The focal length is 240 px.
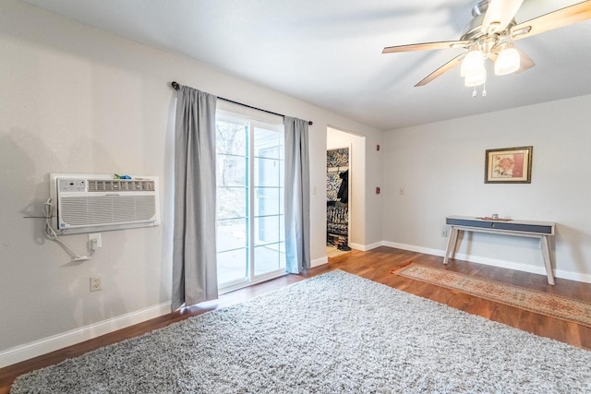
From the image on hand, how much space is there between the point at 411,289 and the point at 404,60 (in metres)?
2.51

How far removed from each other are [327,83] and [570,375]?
311cm

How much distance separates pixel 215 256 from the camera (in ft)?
8.20

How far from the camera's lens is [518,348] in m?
1.78

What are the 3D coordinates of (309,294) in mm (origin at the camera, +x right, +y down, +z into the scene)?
(160, 1093, 2670)

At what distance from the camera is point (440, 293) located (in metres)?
2.75

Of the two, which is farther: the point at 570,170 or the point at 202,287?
the point at 570,170

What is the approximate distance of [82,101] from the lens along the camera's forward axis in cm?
186

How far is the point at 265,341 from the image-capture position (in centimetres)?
183

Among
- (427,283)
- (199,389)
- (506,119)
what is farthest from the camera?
(506,119)

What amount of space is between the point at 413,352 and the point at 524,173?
345cm

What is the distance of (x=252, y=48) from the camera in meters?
2.15

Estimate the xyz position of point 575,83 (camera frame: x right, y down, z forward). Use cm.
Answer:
(325, -132, 277)

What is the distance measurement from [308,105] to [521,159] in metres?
3.27

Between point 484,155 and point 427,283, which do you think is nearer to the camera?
point 427,283

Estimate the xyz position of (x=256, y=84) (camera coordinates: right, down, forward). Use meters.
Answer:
(-0.48, -1.37, 2.90)

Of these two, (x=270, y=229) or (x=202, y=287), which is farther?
(x=270, y=229)

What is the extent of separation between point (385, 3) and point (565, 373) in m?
2.68

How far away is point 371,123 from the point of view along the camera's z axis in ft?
14.9

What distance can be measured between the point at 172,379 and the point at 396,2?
2.81m

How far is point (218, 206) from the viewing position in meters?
2.71

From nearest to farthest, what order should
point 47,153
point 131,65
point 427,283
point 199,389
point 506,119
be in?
point 199,389 < point 47,153 < point 131,65 < point 427,283 < point 506,119

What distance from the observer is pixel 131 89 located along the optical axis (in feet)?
6.79
